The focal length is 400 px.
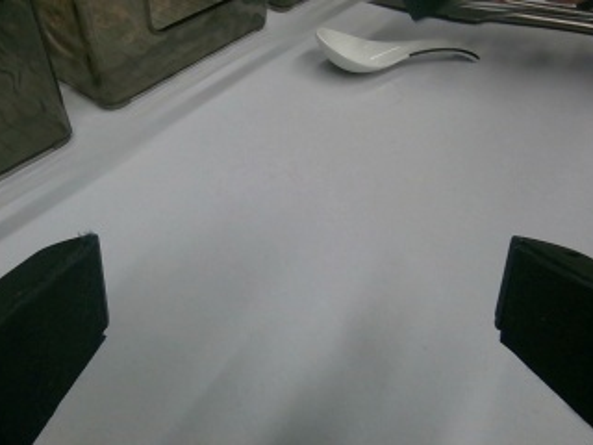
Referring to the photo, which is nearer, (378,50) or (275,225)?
(275,225)

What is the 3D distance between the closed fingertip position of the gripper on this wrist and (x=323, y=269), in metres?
0.060

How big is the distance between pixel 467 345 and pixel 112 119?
20.1 cm

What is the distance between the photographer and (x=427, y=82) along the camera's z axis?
11.08 inches

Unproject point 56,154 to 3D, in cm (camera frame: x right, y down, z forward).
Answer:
(-11.8, -3.3, 18.8)

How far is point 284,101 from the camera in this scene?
0.799 feet

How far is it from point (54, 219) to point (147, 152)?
5.6 centimetres

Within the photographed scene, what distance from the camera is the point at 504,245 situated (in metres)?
0.196

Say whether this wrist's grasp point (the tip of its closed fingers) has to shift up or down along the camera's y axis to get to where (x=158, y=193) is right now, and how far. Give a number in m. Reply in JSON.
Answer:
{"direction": "up", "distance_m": 0.021}

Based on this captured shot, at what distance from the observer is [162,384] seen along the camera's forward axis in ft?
0.432

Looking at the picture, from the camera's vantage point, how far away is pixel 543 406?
150 millimetres

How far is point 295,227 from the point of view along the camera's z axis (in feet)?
0.603

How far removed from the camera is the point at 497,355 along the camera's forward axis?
0.160m

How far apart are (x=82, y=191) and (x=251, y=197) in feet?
0.254

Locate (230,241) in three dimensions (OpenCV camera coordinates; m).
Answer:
(-0.029, 0.008, 0.173)

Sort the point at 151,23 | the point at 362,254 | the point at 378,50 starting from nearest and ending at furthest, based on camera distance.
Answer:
the point at 362,254, the point at 151,23, the point at 378,50

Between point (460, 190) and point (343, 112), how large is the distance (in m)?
0.081

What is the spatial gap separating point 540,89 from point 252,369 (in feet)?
0.930

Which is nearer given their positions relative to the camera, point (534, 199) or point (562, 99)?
point (534, 199)

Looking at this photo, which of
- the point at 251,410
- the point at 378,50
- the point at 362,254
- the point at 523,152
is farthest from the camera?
the point at 378,50

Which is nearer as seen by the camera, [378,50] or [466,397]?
[466,397]

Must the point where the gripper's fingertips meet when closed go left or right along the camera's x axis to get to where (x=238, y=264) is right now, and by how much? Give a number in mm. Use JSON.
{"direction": "left", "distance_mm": 25}

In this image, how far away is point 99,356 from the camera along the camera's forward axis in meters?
0.133

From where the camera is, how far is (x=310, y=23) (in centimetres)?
31.4

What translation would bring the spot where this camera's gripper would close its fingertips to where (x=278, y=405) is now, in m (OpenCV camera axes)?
(-0.007, 0.054, 0.020)

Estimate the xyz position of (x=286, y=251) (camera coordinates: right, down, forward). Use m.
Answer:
(-0.005, 0.012, 0.174)

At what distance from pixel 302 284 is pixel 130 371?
0.236 ft
